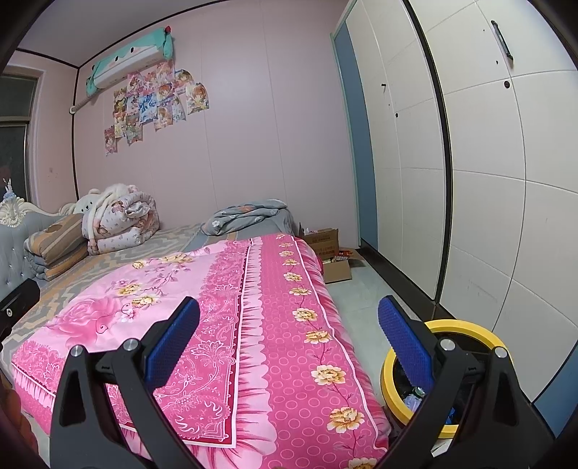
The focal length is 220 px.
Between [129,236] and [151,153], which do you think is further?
[151,153]

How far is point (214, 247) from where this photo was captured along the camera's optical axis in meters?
0.947

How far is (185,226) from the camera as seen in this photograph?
1.797 m

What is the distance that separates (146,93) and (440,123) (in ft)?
7.548

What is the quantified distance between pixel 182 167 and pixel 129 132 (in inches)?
29.08

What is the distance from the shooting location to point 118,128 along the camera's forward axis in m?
1.503

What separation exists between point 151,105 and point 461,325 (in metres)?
2.439

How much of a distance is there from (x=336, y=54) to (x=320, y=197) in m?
1.350

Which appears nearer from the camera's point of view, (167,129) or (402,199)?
(402,199)

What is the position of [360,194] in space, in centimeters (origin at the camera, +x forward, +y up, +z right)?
(177.9, 33.5, 58.8)

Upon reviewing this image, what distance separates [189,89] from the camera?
1495 millimetres

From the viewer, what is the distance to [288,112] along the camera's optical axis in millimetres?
1635

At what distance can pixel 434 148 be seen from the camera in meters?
0.758

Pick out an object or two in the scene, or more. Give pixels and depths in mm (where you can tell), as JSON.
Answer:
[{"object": "pink bedspread", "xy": [224, 289], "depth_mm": 566}, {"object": "yellow-rimmed bin", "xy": [392, 379]}]

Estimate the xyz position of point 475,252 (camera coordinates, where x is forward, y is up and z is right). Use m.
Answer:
(0.618, -0.068, 0.694)

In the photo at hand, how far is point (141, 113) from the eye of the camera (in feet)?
4.909

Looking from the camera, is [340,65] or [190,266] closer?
[190,266]

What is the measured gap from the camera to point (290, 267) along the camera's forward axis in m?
0.657
